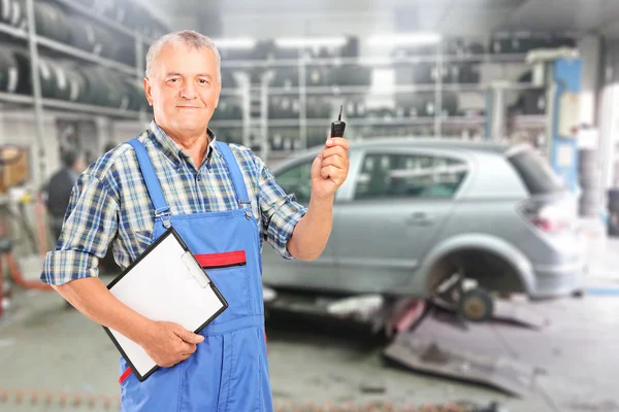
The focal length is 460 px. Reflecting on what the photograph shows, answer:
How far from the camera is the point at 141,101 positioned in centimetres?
314

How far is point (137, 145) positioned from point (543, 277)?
267 centimetres

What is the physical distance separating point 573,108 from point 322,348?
4216 millimetres

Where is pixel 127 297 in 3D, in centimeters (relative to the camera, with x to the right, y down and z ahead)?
(-32, 16, 79)

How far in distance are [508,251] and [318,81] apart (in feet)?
15.5

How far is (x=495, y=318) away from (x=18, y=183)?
4.52 meters

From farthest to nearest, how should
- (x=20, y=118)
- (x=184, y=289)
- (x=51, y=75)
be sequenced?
(x=20, y=118)
(x=51, y=75)
(x=184, y=289)

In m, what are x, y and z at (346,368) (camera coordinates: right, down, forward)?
(0.21, 0.95, 2.66)

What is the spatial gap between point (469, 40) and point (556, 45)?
1.51 meters

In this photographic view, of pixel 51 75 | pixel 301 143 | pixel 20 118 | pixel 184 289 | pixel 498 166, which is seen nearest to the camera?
pixel 184 289

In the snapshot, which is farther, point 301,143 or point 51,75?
point 301,143

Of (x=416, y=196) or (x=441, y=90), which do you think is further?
(x=441, y=90)

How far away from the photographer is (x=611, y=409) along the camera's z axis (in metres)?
2.16

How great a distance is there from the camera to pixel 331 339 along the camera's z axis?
10.1ft

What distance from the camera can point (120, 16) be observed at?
14.8ft

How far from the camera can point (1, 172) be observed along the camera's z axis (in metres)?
4.39

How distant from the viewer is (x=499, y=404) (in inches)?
84.2

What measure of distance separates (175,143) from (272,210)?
0.23 meters

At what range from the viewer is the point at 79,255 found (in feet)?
2.46

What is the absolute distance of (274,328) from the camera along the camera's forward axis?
128 inches

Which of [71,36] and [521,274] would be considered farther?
[71,36]

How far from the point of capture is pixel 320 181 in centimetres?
79

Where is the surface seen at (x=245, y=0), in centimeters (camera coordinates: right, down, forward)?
(-103, -329, 730)
